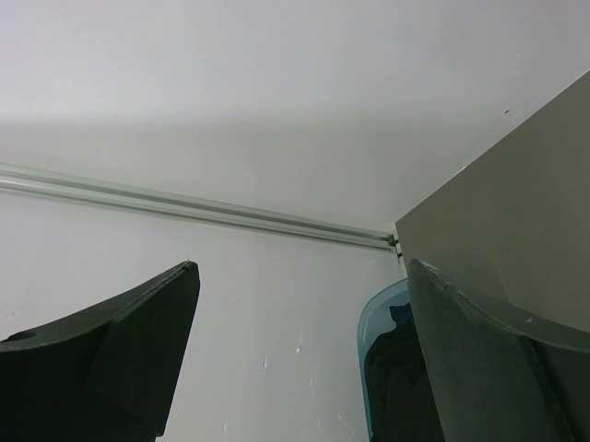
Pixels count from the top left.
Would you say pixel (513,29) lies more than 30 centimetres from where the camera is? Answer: Yep.
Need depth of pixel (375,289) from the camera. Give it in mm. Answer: Around 698 millimetres.
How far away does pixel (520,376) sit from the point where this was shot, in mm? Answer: Around 71 millimetres.
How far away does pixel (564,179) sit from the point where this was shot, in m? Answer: Around 0.429 metres.
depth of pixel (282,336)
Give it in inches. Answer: Around 22.6 inches.
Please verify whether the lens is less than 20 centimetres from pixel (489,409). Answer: Yep.
